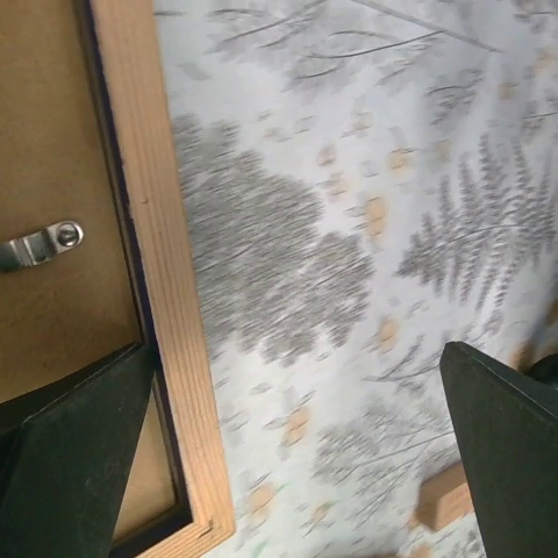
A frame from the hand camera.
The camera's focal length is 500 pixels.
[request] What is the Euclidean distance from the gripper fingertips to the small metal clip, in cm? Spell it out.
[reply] Eight centimetres
